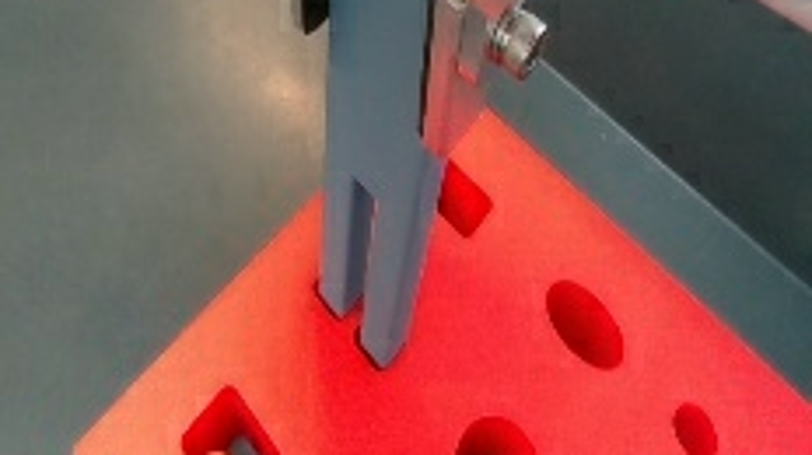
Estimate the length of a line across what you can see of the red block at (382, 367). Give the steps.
Real size: about 26.7 cm
Endpoints: (148, 367), (768, 367)
Apparent size = 768 - 148 = 620 px
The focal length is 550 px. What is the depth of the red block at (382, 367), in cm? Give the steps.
Depth = focal length * real size / apparent size = 550 * 26.7 / 620 = 23.7 cm
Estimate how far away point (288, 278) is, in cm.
24.4
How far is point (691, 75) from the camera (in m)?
0.327
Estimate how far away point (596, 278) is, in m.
0.254
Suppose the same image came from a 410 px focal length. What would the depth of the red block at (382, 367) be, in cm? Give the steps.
Depth = focal length * real size / apparent size = 410 * 26.7 / 620 = 17.7 cm
